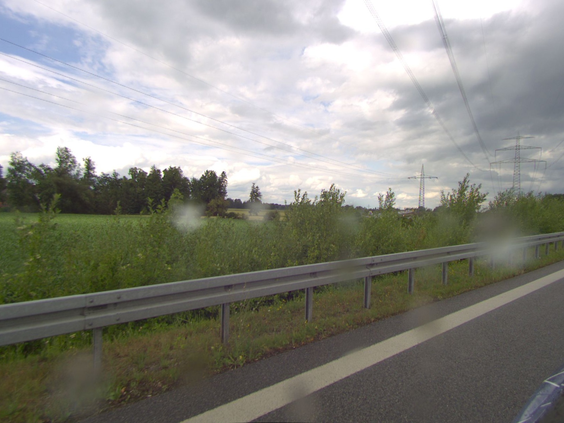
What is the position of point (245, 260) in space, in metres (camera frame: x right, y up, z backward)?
(-0.71, -0.93, -6.90)

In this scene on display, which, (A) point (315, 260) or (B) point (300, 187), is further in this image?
(B) point (300, 187)

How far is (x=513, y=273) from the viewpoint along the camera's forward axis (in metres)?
8.24

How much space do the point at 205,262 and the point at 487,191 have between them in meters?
17.0

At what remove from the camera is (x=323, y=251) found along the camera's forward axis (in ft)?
26.0

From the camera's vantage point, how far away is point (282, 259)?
7.54 metres

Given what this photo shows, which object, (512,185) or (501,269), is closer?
(501,269)

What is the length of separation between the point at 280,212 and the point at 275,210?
954 mm

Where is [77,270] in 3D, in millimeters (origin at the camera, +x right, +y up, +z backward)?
(-3429, -959, -5795)

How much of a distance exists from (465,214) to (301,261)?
12227mm

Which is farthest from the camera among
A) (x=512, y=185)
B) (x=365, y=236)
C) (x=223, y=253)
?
(x=512, y=185)

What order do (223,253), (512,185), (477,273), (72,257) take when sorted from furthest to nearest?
1. (512,185)
2. (477,273)
3. (223,253)
4. (72,257)

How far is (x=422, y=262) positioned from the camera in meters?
6.46

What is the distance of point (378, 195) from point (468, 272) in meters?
6.25

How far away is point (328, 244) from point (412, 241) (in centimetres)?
413

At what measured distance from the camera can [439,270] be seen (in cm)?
865

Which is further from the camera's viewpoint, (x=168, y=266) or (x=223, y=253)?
(x=168, y=266)

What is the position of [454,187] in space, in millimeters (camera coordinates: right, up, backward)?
(9567, 1264, -19630)

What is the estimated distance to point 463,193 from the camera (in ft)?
60.0

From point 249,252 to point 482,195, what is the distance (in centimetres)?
1544

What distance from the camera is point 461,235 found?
44.4ft

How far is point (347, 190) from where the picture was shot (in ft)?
41.4

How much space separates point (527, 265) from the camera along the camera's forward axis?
963 cm
